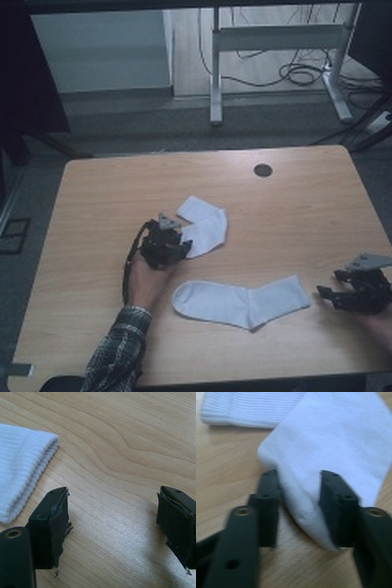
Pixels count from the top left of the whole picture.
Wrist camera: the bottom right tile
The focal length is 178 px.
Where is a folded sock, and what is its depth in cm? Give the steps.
Pixel: (335, 453)
Edges: (288, 414), (377, 495)
Apparent size = √((377 − 288)² + (495 − 414)²) = 120 px
Real size ≈ 8.4 cm
Depth = focal length × real size / apparent size = 178 × 8.4 / 120 = 12.5 cm
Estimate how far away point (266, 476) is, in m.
0.093
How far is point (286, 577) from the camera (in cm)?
9.2
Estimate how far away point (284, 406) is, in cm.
14.2
